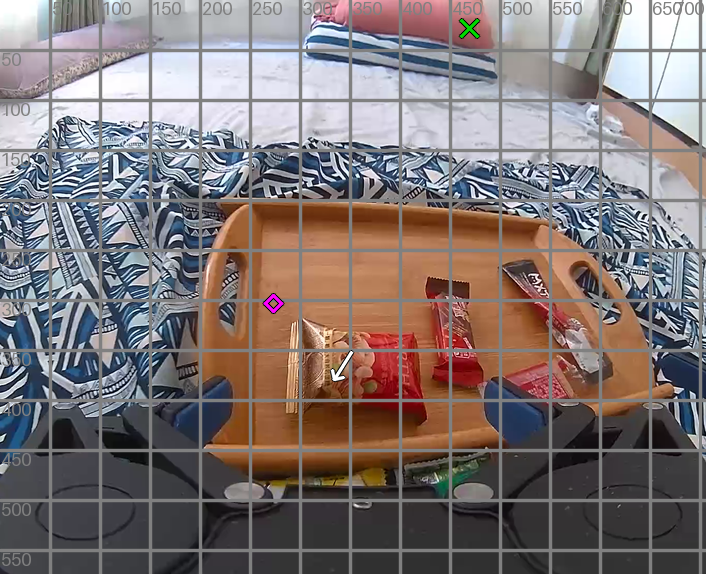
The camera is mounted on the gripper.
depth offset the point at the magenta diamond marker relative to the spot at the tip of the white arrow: 3.1 in.
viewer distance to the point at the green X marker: 40.6 in.
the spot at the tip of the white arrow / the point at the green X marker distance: 50.3 in.
